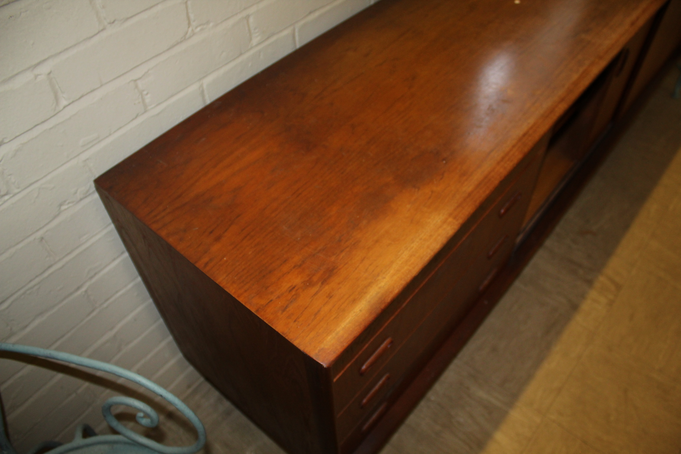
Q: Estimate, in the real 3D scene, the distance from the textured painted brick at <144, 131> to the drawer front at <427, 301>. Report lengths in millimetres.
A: 476mm
